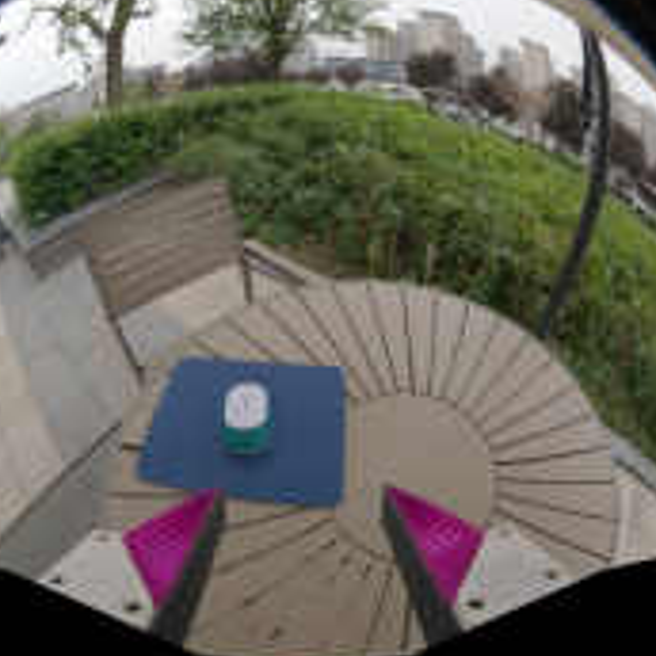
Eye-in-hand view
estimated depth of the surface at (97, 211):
6.9ft
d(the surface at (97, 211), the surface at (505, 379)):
9.4ft
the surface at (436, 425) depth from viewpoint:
1.4ft
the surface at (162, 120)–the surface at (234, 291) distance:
7.3ft
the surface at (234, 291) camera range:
6.0ft
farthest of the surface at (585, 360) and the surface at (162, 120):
The surface at (162, 120)
